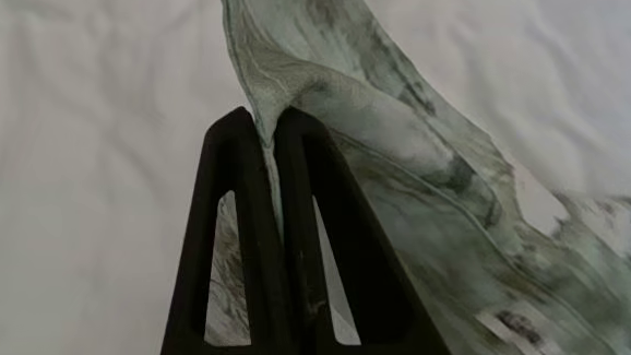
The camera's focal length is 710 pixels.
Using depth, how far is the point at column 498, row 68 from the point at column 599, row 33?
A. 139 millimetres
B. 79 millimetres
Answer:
B.
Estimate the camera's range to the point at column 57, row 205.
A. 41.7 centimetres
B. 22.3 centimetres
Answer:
A.
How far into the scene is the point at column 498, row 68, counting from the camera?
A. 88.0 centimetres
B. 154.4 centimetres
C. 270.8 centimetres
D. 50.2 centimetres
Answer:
D.
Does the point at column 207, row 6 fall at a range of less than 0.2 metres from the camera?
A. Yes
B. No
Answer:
B.
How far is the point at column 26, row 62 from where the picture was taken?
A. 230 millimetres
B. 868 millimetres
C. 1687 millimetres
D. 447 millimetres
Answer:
D.
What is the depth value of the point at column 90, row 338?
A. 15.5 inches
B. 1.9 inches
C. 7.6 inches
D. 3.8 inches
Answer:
A.
